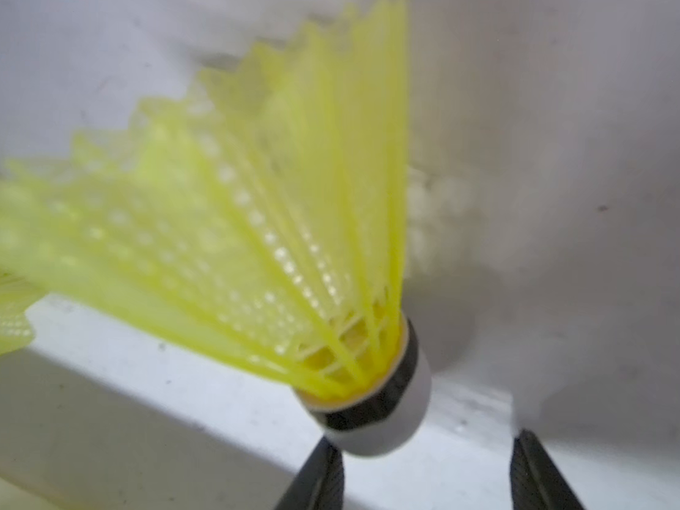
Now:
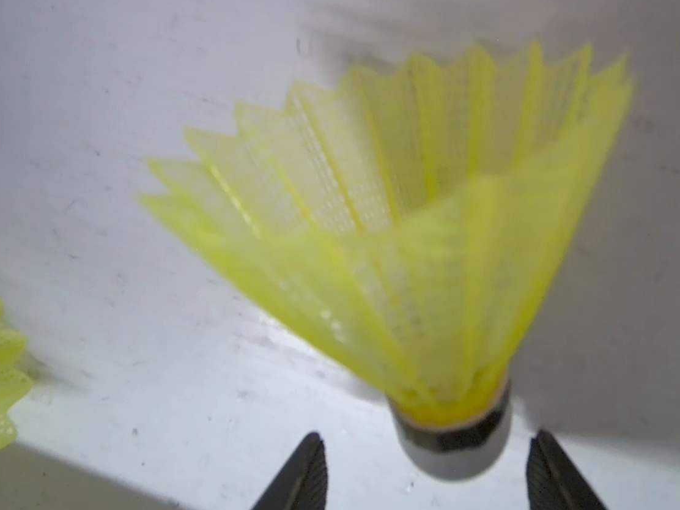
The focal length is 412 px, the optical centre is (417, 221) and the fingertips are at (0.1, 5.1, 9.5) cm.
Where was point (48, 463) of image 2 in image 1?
[64, 374]
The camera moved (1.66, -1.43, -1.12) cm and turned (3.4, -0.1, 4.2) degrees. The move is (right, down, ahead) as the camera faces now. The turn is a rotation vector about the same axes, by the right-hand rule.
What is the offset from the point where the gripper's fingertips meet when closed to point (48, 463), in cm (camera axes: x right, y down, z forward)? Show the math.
In image 1: (64, 374)
Lens distortion: small, but non-square pixels can throw off triangulation
Depth by eye ≈ 13.2 cm
Right of the camera ≈ -11.9 cm
Down from the camera ≈ 7.3 cm
Offset = (right, down, depth) - fingertips = (-11.9, 7.3, 13.2) - (0.1, 5.1, 9.5) = (-12.0, 2.2, 3.7) cm
Between the fingers? no
